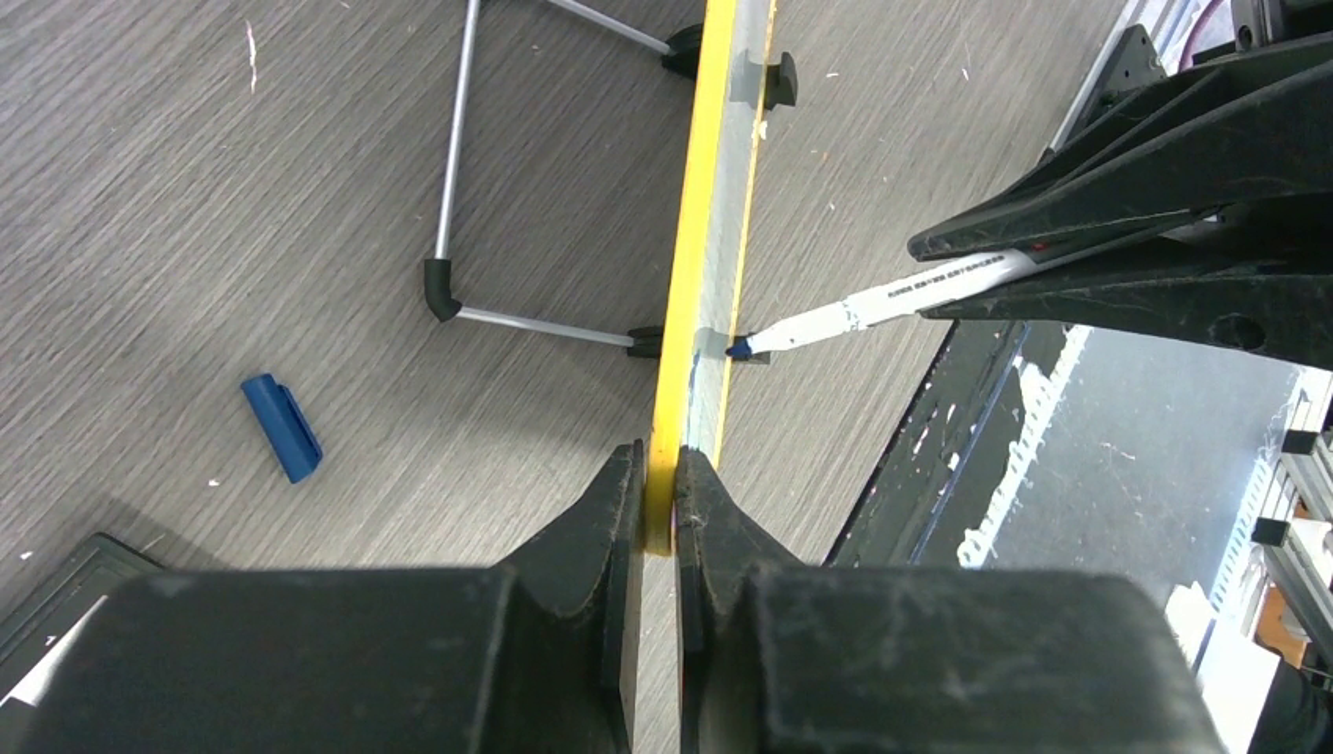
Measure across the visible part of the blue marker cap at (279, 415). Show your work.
Real span ≈ 4.1 cm
Edges: (259, 375), (309, 473)
Span in the image = √((309 - 259)² + (473 - 375)²) = 110 px
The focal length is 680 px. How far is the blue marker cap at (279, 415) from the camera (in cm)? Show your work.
Depth = focal length × real span / span in the image = 680 × 4.1 / 110 = 25.3 cm
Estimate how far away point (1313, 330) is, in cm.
12.6
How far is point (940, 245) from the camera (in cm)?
18.7
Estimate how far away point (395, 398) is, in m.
0.281
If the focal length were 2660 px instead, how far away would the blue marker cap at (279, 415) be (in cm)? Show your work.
Depth = focal length × real span / span in the image = 2660 × 4.1 / 110 = 99.1 cm
